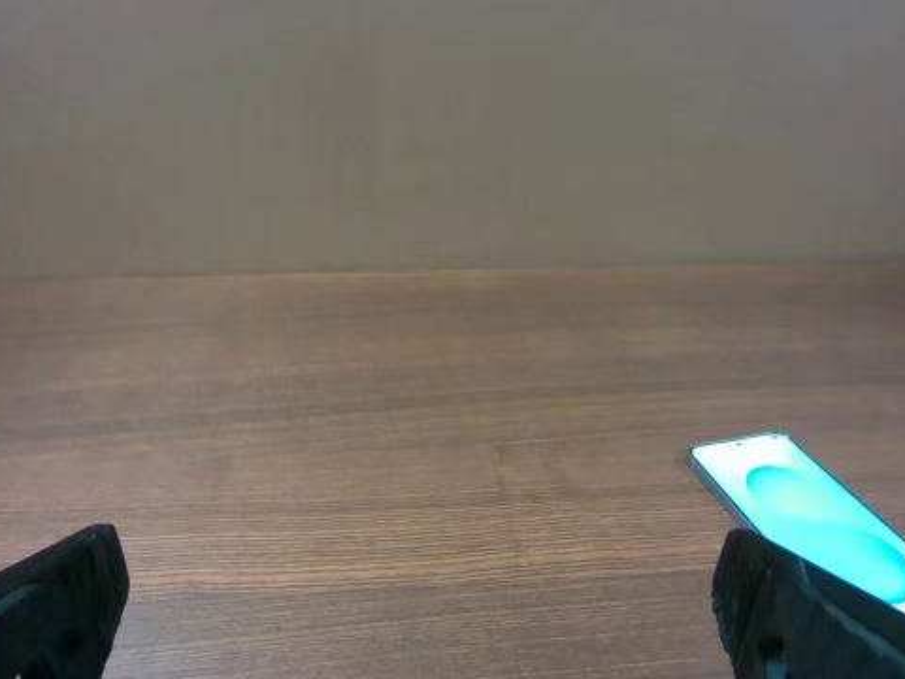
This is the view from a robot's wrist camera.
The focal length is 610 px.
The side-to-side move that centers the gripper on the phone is 7.6 inches right.
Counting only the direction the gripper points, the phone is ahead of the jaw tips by 8.0 inches.
